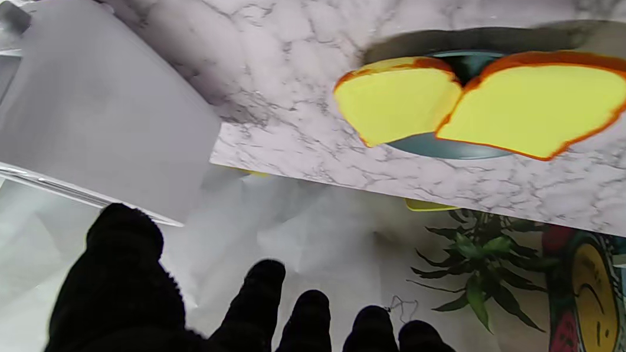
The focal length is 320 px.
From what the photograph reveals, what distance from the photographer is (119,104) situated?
286mm

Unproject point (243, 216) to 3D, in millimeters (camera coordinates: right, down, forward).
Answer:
(-217, 125, 985)

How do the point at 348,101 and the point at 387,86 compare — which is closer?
the point at 387,86

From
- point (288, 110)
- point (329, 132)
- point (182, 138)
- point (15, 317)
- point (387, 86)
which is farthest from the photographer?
point (15, 317)

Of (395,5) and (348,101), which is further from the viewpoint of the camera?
(348,101)

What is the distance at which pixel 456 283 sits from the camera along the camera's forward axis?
81.8 cm

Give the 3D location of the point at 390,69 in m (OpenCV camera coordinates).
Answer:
(0.057, -0.078, 0.246)

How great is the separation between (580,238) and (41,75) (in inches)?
43.05

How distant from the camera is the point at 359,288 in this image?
847 millimetres

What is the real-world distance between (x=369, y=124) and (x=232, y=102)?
19.1 cm

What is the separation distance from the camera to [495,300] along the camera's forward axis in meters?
0.783

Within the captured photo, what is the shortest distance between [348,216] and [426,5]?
75.5 cm

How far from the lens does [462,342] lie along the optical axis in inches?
29.36

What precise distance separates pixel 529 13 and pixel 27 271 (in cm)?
117.8

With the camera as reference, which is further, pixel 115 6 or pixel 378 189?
pixel 378 189

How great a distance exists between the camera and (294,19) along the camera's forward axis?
10.32 inches

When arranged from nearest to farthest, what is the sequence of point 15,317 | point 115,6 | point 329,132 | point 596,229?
point 115,6, point 329,132, point 596,229, point 15,317

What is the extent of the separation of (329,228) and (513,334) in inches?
19.67

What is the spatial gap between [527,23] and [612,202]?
0.379 metres

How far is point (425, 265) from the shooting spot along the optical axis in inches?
33.72

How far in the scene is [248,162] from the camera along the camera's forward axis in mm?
643

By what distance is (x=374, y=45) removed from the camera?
272 millimetres

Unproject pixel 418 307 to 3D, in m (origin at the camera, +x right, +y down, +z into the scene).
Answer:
(0.258, 0.325, 0.799)
